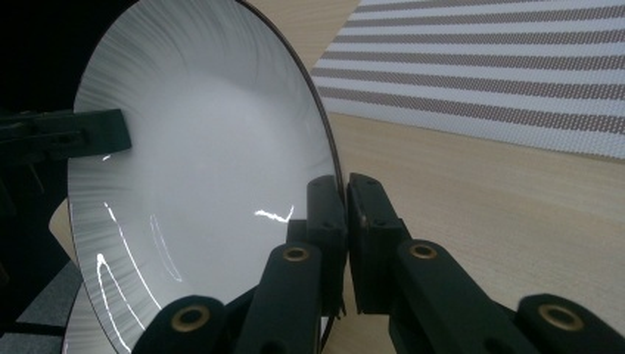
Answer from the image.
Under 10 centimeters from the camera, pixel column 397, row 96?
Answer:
No.
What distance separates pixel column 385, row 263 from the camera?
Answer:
Approx. 7.5 centimeters.
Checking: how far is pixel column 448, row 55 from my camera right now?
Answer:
Approx. 24.5 centimeters.
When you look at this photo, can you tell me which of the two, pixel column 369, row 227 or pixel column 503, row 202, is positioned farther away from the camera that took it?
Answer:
Pixel column 503, row 202.
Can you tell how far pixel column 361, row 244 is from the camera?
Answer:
Approx. 7.7 centimeters.
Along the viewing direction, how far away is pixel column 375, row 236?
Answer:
Approx. 7.4 centimeters.
